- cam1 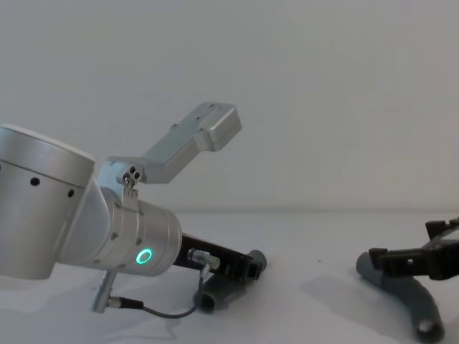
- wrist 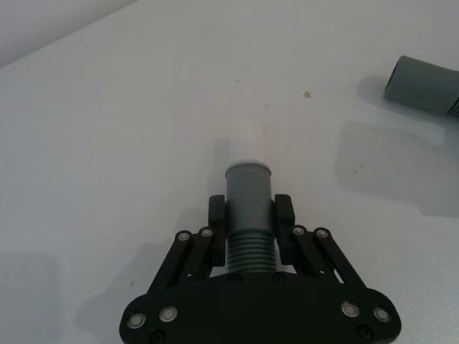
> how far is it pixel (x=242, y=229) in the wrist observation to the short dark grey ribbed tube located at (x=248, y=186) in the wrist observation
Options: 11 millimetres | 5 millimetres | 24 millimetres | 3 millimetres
24 millimetres
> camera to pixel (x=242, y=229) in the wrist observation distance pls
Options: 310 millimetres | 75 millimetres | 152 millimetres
152 millimetres
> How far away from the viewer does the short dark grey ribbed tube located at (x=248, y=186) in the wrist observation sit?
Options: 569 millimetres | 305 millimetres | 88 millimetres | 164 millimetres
164 millimetres
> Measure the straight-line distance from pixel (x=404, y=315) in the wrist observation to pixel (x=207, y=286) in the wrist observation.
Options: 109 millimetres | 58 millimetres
109 millimetres
